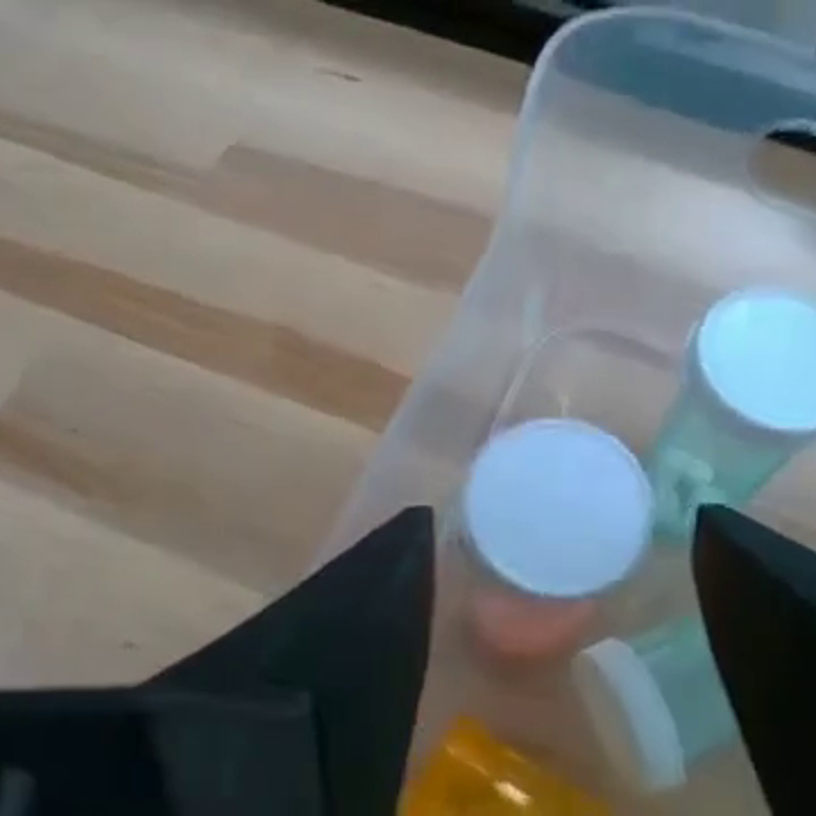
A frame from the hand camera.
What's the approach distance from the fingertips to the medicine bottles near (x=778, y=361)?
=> 1.3 cm along the approach axis.
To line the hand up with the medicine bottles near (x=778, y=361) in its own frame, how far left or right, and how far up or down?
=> It's 3.1 cm right and 2.3 cm up in the gripper's frame.
